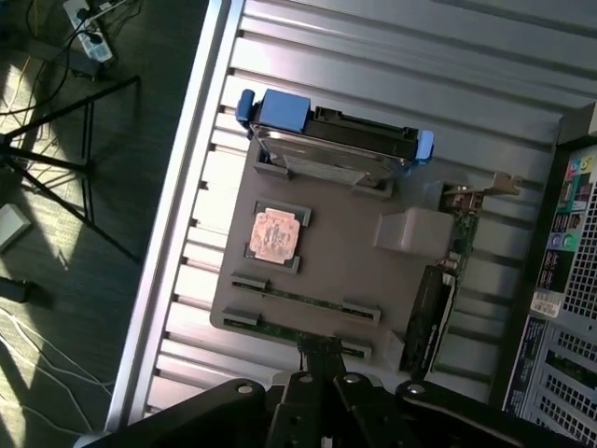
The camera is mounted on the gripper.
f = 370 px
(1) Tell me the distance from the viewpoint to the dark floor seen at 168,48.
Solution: 1.189 m.
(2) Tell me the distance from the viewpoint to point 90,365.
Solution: 1.205 m.
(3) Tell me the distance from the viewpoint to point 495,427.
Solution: 0.081 m.
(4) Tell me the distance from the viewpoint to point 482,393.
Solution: 0.362 m.
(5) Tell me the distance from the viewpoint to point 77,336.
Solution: 1.207 m.
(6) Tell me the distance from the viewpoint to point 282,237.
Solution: 0.350 m.
